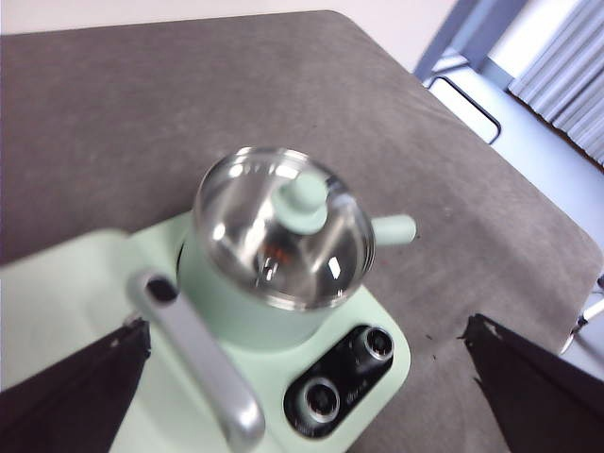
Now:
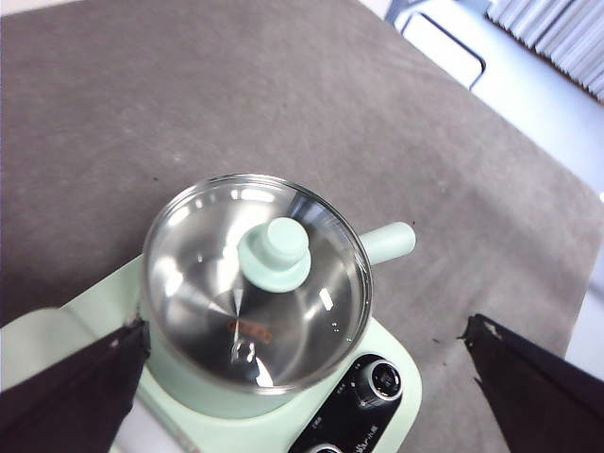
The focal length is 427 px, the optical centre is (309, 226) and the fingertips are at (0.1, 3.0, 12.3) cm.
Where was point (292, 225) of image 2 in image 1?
[316, 180]
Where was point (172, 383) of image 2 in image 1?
[203, 301]
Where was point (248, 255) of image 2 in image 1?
[278, 202]
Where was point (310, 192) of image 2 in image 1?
[332, 171]
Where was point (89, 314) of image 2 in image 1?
[144, 245]
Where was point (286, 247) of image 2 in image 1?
[310, 195]
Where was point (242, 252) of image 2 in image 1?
[273, 200]
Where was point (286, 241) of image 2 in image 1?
[311, 191]
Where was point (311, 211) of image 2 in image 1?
[331, 186]
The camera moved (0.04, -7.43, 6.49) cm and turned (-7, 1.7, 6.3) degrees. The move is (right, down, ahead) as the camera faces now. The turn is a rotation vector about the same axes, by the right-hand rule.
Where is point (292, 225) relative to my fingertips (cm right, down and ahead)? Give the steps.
Match in image 1: (316, 180)
Lens distortion: small
Without the rotation = (316, 180) rotated by (7, -1.7, -6.3) degrees = (295, 127)
Disparity in y = 127 - 225 = -98 px
Pixels from centre = 127 - 226 = -99 px
Depth = (focal length · move down - pixels from centre · move ahead) / disparity = (427 · (-7.43) - (-99) · 6.49) / (-98) = (-3172.61 - (-642.51)) / (-98) = -2530.1 / (-98) = 25.8 cm
Right of the camera = (x - centre x) · depth / focal length = (292 - 309) · 25.8 / 427 = -1.0 cm
Down from the camera = (y - centre y) · depth / focal length = (225 - 226) · 25.8 / 427 = -0.1 cm
Offset = (right, down, depth) - fingertips = (-1.0, -0.1, 25.8) - (0.1, 3.0, 12.3) = (-1.1, -3.1, 13.5) cm
Between the fingers? no
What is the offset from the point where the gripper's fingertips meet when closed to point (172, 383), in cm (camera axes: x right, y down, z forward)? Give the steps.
Match in image 1: (203, 301)
Lens distortion: small
Without the rotation = (203, 301) rotated by (7, -1.7, -6.3) degrees = (197, 260)
Disparity in y = 260 - 383 = -123 px
Pixels from centre = 260 - 226 = 34 px
Depth = (focal length · move down - pixels from centre · move ahead) / disparity = (427 · (-7.43) - 34 · 6.49) / (-123) = (-3172.61 - 220.66) / (-123) = -3393.27 / (-123) = 27.6 cm
Right of the camera = (x - centre x) · depth / focal length = (172 - 309) · 27.6 / 427 = -8.9 cm
Down from the camera = (y - centre y) · depth / focal length = (383 - 226) · 27.6 / 427 = 10.1 cm
Offset = (right, down, depth) - fingertips = (-8.9, 10.1, 27.6) - (0.1, 3.0, 12.3) = (-9.0, 7.1, 15.3) cm
Between the fingers? no
